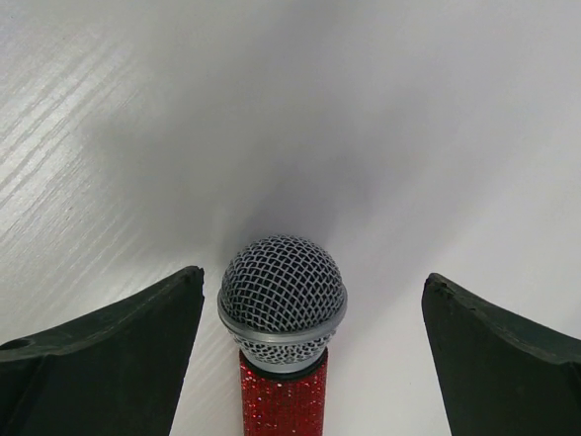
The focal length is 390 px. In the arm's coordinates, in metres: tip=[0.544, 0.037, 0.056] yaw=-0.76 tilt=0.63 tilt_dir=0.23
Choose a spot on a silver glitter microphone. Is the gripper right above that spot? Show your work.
Silver glitter microphone: at (282, 298)
Spot straight below the gripper: (310, 277)
Error right in the picture: about -0.014 m
Error up in the picture: about -0.001 m
Picture right, in the arm's axes = (cos(yaw), sin(yaw)) = (cos(-0.76), sin(-0.76)) = (0.725, -0.689)
Picture up, in the arm's axes = (-sin(yaw), cos(yaw)) = (0.689, 0.725)
Move = error right * picture right + error up * picture up = -0.014 * (0.725, -0.689) + (-0.001) * (0.689, 0.725) = (-0.011, 0.009) m
Goal = tip + move = (0.544, 0.037) + (-0.011, 0.009) = (0.533, 0.046) m
Distance to move = sqrt((-0.011)^2 + 0.009^2) = 0.014 m
Lined up (within 0.02 m)? 0.014 < 0.02, so yes
